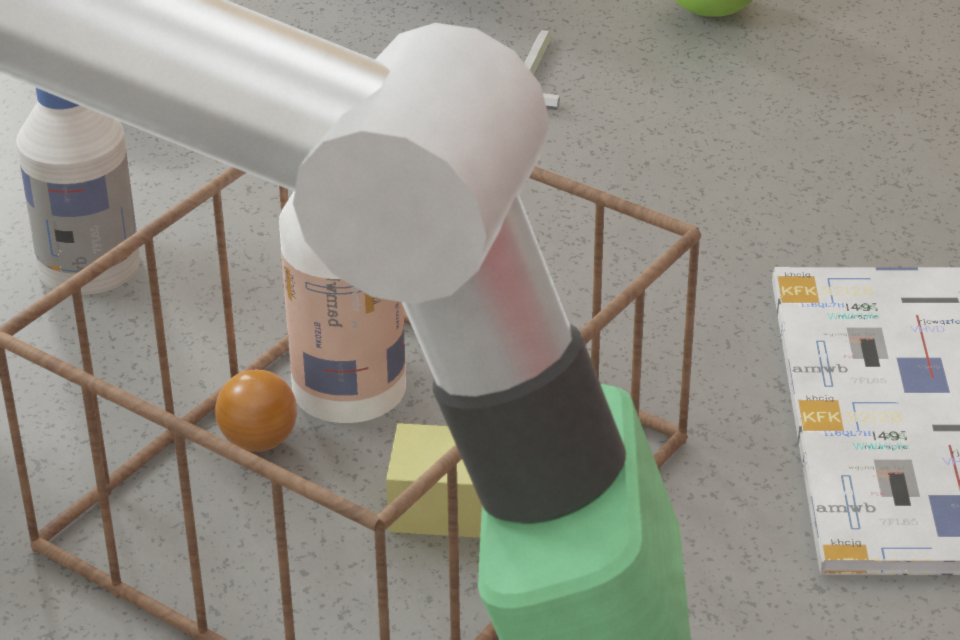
what is distance of the ball at (x=256, y=410) to the camera
Roughly is fine.
about 1091 millimetres
What distance separates the bottle at (x=76, y=191) from the camera? Roughly is fine.
about 1187 millimetres
Is it the case that pixel (x=397, y=335) is closer to the camera than pixel (x=9, y=82)? Yes or no?
yes
